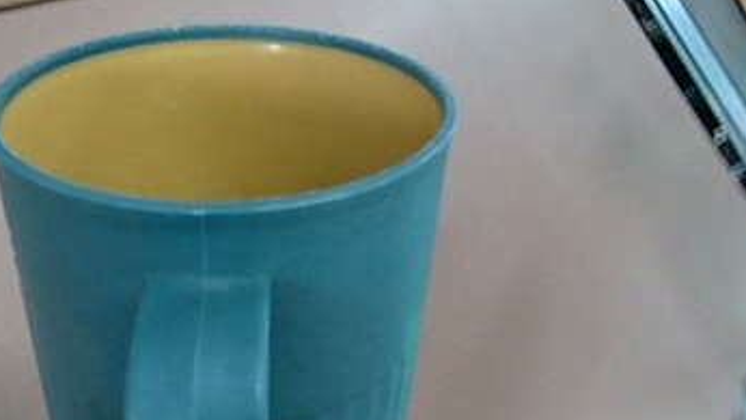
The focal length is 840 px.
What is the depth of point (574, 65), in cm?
103.4
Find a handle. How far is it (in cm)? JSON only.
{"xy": [199, 354], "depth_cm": 10.9}
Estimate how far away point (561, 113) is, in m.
0.911
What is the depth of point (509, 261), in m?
0.654
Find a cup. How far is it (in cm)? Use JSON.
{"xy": [141, 160], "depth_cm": 17.2}
